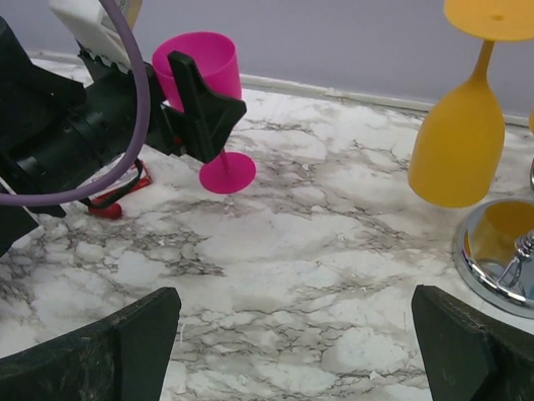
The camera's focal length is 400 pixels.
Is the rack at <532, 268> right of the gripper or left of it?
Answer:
right
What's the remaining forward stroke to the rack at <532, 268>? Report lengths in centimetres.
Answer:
15.8 cm
